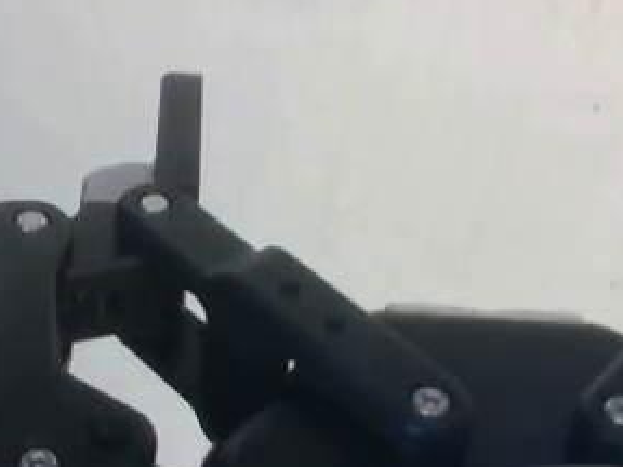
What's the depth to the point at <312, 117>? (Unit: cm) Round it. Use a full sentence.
The distance between the lens and the point at <312, 117> is 60 cm.
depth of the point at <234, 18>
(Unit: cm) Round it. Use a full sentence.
From the lens, the point at <234, 18> is about 56 cm away.
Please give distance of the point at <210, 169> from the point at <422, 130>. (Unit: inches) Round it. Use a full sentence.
The point at <210, 169> and the point at <422, 130> are 4 in apart.
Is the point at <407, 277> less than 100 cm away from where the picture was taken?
Yes.
